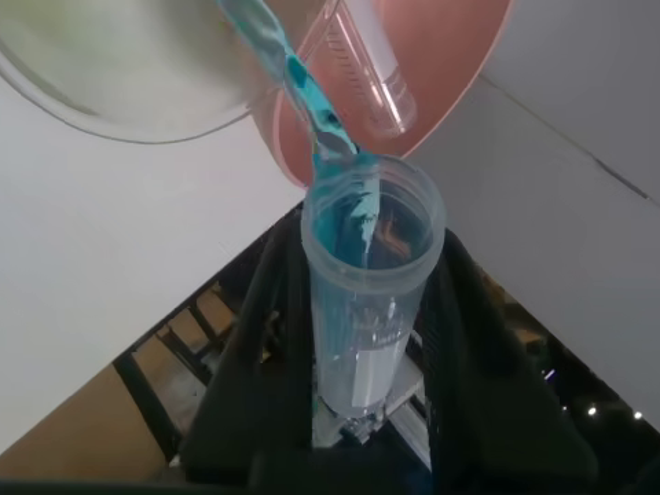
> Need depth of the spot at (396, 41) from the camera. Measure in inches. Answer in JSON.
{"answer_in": 10.4}
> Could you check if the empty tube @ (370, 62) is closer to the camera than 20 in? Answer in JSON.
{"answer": true}
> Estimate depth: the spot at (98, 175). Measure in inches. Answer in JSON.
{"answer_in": 9.0}
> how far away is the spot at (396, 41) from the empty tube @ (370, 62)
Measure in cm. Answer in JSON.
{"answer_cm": 4.0}
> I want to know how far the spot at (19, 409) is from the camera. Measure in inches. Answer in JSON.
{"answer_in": 13.1}
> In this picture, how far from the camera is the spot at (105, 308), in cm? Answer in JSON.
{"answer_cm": 31.4}
